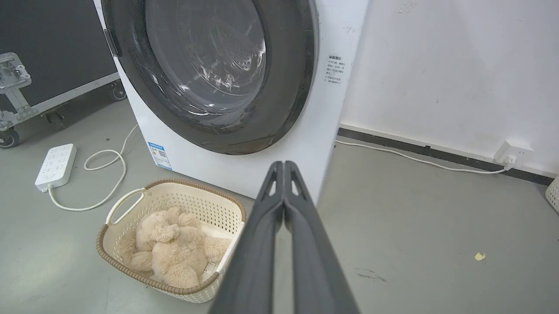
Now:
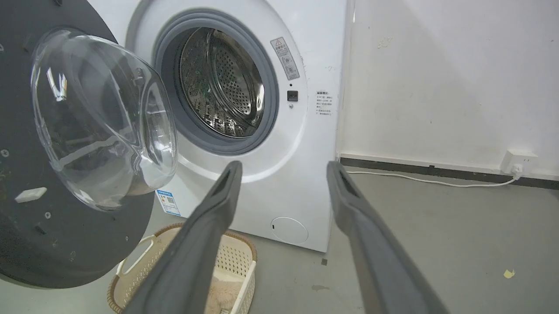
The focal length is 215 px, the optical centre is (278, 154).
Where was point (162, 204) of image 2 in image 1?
[154, 156]
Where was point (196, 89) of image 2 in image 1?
[193, 37]
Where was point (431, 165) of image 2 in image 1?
[427, 146]
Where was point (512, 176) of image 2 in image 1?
[503, 166]
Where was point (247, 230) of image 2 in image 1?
[238, 191]
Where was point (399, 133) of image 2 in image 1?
[403, 109]
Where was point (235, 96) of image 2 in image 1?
[235, 48]
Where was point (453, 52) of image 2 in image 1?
[477, 29]
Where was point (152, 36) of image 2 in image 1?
out of view
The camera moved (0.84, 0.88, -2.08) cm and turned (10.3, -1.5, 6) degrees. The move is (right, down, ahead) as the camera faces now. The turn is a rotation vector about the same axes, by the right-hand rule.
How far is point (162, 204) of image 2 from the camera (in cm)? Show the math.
Same point in image 1: (154, 156)
Lens distortion: small
Corrected for the turn = (154, 156) rotated by (-10.3, 1.5, -6) degrees = (162, 208)
Parallax in y = 208 − 204 = 4 px, too small to triangulate
Depth ≈ 78.1 cm
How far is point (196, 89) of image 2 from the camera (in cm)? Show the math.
Same point in image 1: (193, 37)
Lens distortion: small
Corrected for the turn = (193, 37) rotated by (-10.3, 1.5, -6) degrees = (196, 92)
Parallax in y = 92 − 89 = 3 px, too small to triangulate
Depth ≈ 70.6 cm
